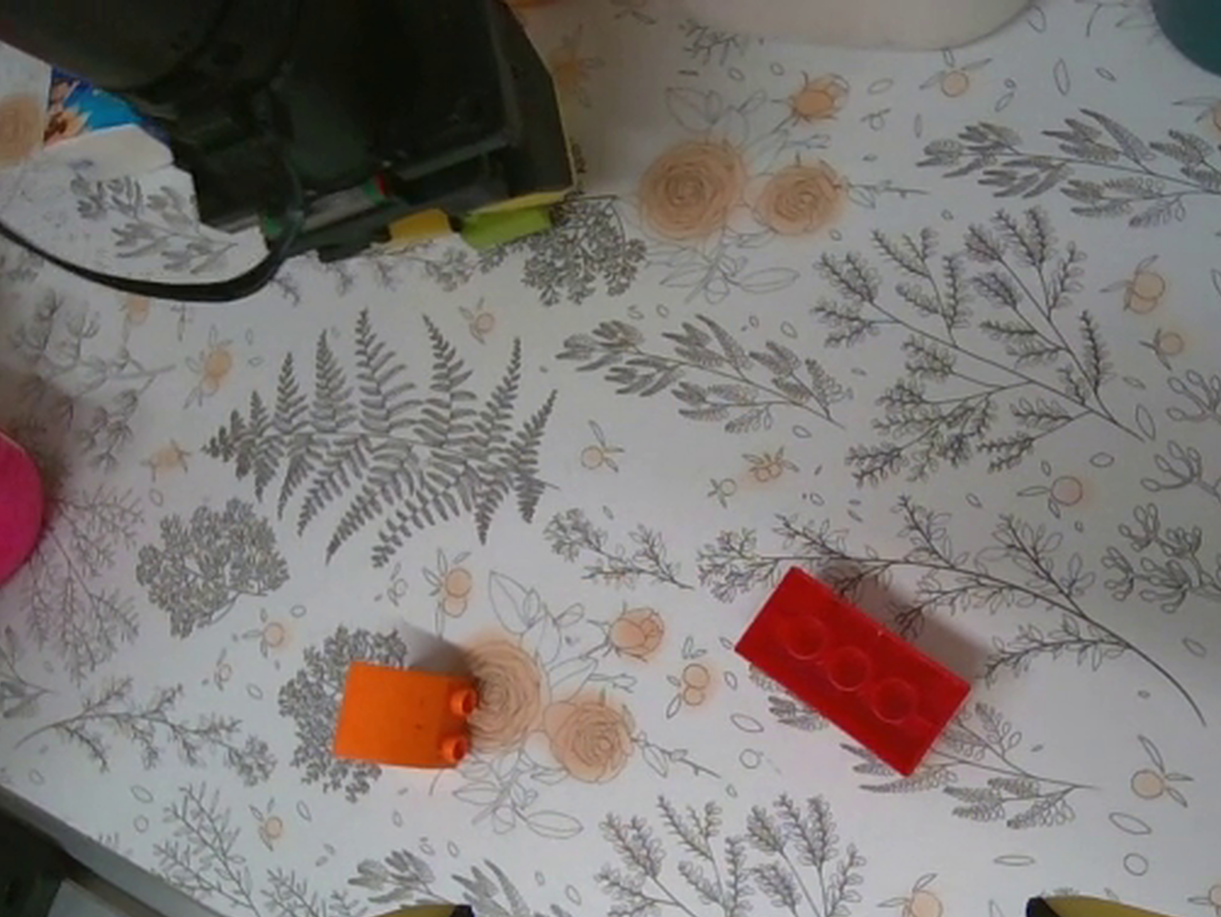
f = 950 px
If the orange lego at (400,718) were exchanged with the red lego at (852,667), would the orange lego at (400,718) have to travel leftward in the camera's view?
No.
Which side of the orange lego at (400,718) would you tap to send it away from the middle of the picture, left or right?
Right.
